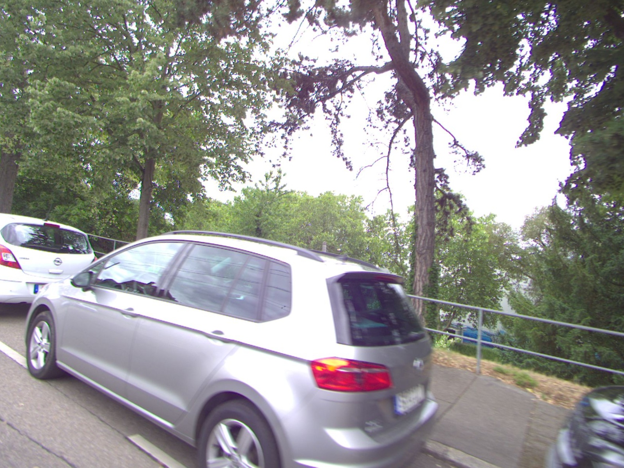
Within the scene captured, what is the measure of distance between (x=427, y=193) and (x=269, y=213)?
15.0 meters

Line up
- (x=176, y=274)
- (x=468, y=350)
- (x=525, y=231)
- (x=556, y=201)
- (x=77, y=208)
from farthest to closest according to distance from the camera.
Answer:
(x=468, y=350), (x=525, y=231), (x=77, y=208), (x=556, y=201), (x=176, y=274)

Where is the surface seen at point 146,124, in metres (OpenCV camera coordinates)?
(-3.33, -2.11, 7.74)

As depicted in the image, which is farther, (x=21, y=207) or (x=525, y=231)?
(x=525, y=231)

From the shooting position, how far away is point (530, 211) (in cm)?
3940

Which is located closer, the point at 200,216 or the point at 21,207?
the point at 200,216

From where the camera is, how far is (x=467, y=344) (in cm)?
5369

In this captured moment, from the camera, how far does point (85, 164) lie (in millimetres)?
10716

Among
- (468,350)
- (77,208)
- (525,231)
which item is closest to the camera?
(77,208)

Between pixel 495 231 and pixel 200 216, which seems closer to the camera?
pixel 200 216

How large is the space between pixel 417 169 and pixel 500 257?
96.5 feet

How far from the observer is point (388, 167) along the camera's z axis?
1251 cm

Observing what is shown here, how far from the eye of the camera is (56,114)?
337 inches

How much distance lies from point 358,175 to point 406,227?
32.5 m

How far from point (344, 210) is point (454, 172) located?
148 ft

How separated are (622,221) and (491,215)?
31.0 metres

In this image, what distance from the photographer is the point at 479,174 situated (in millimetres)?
12304

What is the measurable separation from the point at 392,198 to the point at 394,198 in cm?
13

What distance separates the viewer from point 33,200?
25383 millimetres

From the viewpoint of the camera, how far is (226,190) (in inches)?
592

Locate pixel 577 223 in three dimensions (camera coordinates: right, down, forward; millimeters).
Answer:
(11387, -425, 16623)

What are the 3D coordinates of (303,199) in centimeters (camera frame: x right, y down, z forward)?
(-137, -508, 5966)

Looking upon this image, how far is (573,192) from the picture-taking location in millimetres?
9765
